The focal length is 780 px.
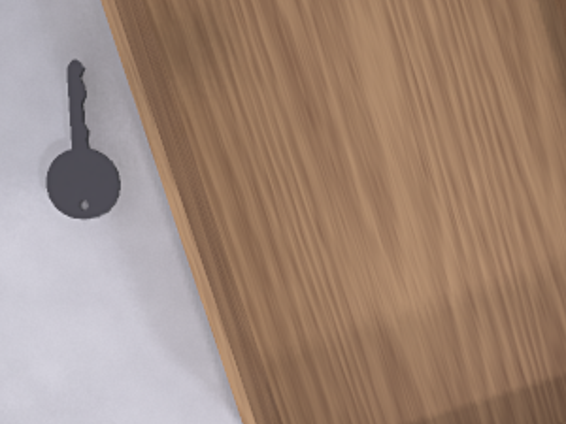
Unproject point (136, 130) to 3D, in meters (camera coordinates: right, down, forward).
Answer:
(-0.057, -0.031, 0.323)

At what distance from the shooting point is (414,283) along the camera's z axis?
12.11 inches

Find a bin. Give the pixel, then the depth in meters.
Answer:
(399, 159), 0.309 meters

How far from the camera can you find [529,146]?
304mm

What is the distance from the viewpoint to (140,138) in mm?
322

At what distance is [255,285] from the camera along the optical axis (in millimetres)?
314

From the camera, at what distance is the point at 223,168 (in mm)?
316

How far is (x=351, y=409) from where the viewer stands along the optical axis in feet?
1.016

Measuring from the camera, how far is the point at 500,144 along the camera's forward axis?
0.305 meters

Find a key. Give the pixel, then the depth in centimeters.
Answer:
[82,163], 32.1 centimeters

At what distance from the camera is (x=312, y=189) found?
31.2 centimetres

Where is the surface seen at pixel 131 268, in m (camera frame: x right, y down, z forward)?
(-0.060, 0.023, 0.322)
